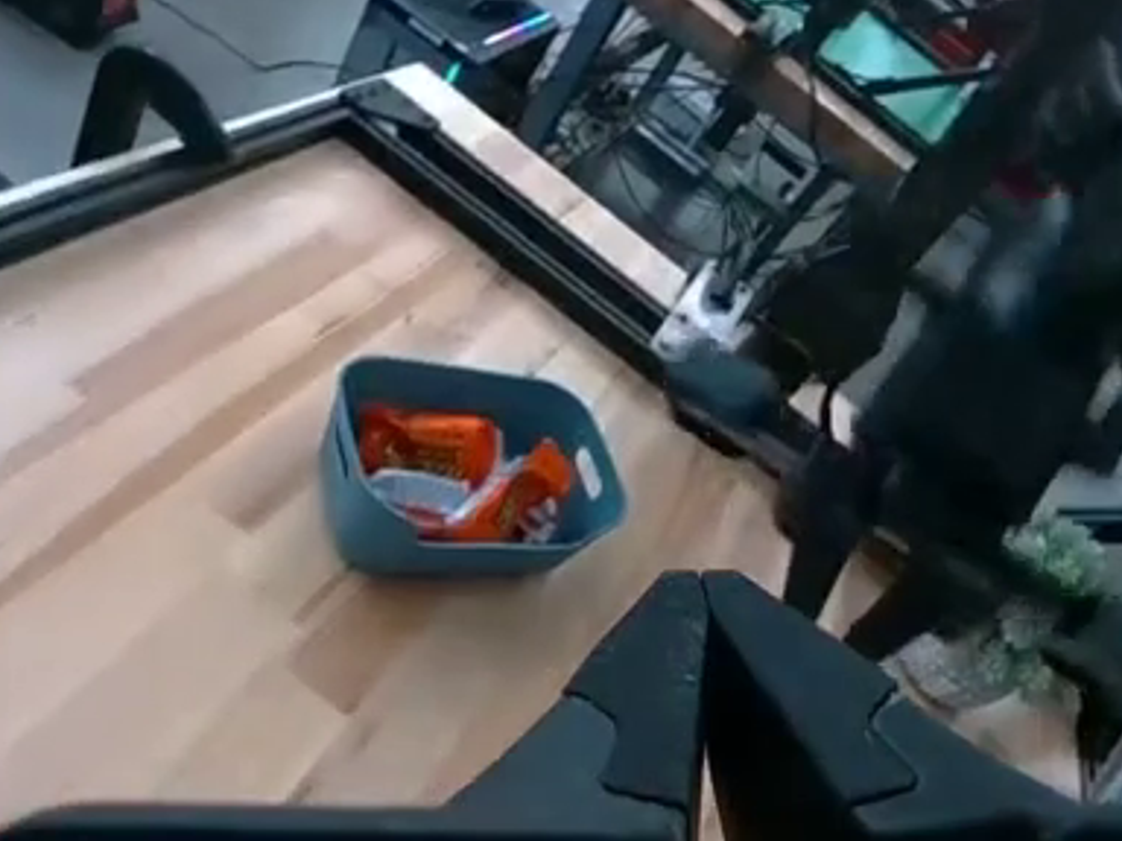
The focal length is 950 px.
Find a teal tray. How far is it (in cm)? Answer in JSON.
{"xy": [369, 527], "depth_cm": 44.6}
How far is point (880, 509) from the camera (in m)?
0.319
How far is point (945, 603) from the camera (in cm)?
31.6
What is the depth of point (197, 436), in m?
0.468
